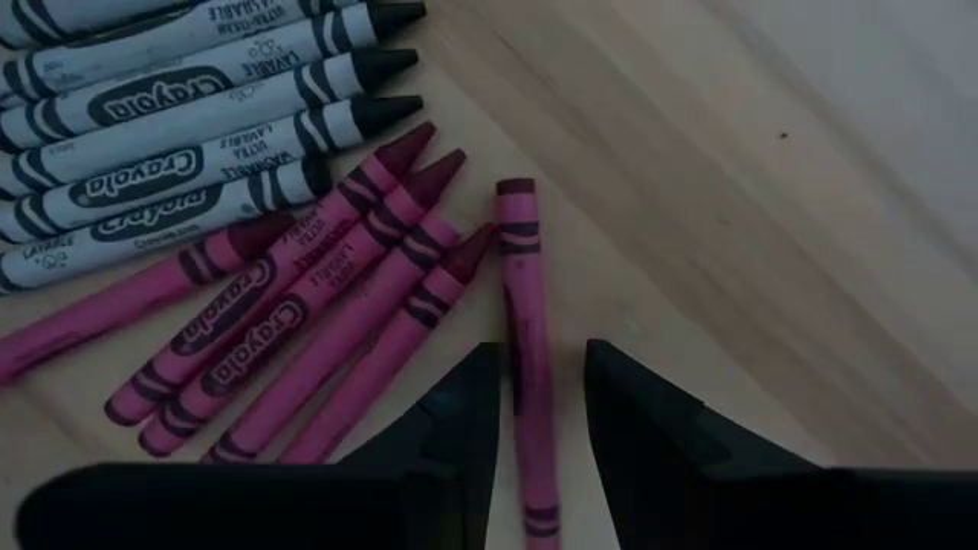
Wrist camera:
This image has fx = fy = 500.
1. Is the magenta crayon at (x=297, y=251) inside 0.03 meters of the manipulator's finger tips?
No
2. For alignment with the purple-magenta crayon at (x=188, y=411), how should the TCP move sideways and vertically in the tool frame?
0.075 meters left and 0.008 meters down
3. vertical offset, wrist-cam image, gripper line to the purple crayon at (x=369, y=310)
0.013 meters up
4. Where does the purple crayon at (x=369, y=310) sit laterally compared with the fingertips?
0.036 meters left
